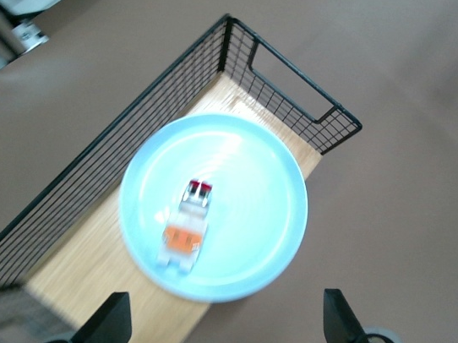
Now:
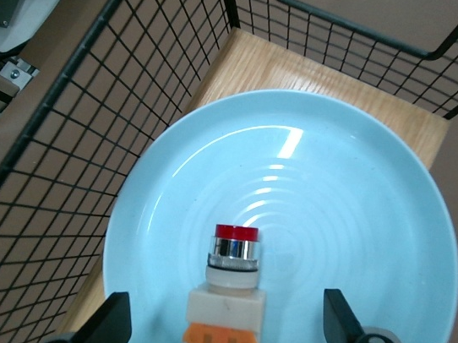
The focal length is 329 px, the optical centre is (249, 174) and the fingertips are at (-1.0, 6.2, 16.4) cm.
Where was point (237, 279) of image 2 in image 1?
[197, 209]
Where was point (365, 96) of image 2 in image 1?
[283, 131]
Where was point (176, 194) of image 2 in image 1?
[169, 158]
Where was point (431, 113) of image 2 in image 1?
[314, 149]
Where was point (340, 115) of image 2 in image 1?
[268, 139]
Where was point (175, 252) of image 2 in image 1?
[162, 189]
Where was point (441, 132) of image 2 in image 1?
[317, 160]
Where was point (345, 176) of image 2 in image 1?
[263, 170]
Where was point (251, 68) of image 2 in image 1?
[225, 98]
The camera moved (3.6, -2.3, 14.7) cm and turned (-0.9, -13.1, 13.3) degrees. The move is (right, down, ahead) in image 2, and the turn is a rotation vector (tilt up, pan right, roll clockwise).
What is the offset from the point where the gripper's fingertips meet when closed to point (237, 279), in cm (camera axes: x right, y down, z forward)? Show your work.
Same point in image 1: (197, 209)
Lens distortion: small
Corrected for the turn = (197, 209) rotated by (0.9, 13.1, -13.3) degrees = (281, 206)
Shift in y = 206 - 279 = -73 px
Pixels from centre = 206 - 174 = 32 px
Depth = (focal length * move down - pixels from centre * move ahead) / shift = (329 * (-2.3) - 32 * 14.7) / (-73) = (-756.7 - 470.4) / (-73) = -1227.1 / (-73) = 16.8 cm
Right of the camera = (x - centre x) * depth / focal length = (237 - 249) * 16.8 / 329 = -0.6 cm
Down from the camera = (y - centre y) * depth / focal length = (279 - 174) * 16.8 / 329 = 5.4 cm
Offset = (right, down, depth) - fingertips = (-0.6, 5.4, 16.8) - (-1.0, 6.2, 16.4) = (0.4, -0.8, 0.4) cm
Would closing now pinch that exact spot? yes
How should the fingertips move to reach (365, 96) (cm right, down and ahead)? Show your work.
Same point in image 1: (283, 131)
Lens distortion: small, but the parallax is too slight for a reliable depth
Depth by eye: about 20.1 cm
Right of the camera = (x - centre x) * depth / focal length = (365 - 249) * 20.1 / 329 = 7.1 cm
Down from the camera = (y - centre y) * depth / focal length = (96 - 174) * 20.1 / 329 = -4.8 cm
Offset = (right, down, depth) - fingertips = (7.1, -4.8, 20.1) - (-1.0, 6.2, 16.4) = (8.1, -11.0, 3.7) cm
Would closing now pinch that exact spot? no
